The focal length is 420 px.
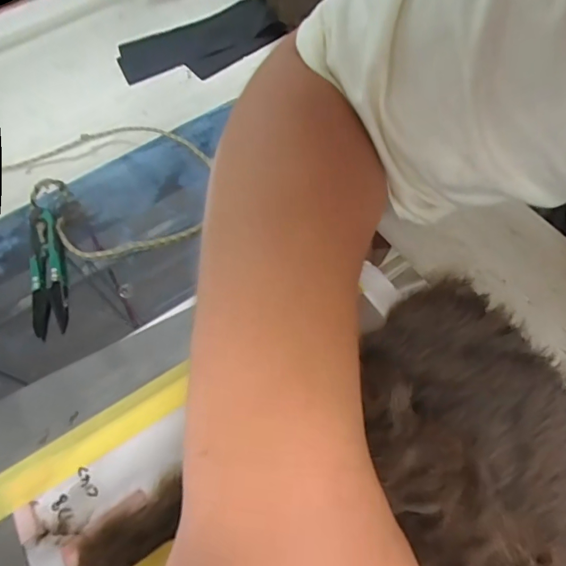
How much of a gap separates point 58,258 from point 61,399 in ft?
0.343

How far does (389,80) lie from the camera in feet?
0.649

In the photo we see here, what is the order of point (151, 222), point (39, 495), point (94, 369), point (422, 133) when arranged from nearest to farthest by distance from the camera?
point (422, 133), point (39, 495), point (94, 369), point (151, 222)

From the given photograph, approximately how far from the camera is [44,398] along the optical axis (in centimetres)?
26.4

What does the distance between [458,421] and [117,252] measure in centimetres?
25.2

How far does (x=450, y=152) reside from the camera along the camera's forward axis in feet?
0.694

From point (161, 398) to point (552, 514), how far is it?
0.703 ft

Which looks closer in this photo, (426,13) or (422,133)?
(426,13)

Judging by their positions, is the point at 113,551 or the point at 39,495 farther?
the point at 39,495

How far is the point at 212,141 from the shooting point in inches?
13.80

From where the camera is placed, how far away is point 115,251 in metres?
0.312

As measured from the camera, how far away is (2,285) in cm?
30.5

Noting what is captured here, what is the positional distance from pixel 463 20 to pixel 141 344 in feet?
0.809

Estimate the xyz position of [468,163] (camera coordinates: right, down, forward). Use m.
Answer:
(0.093, -0.060, 0.211)

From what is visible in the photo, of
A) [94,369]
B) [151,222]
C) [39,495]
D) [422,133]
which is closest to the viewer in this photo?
[422,133]

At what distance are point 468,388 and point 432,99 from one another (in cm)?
15.2

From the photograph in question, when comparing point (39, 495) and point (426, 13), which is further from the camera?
point (39, 495)

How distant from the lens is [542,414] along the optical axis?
0.738 ft

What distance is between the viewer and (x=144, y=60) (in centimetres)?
44.1

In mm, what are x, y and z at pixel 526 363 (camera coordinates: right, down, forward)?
(139, 45, 240)

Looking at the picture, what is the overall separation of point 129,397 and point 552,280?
29.3 cm

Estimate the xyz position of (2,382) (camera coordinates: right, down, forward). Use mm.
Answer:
(-180, 64, 271)

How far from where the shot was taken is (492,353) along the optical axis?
0.792ft
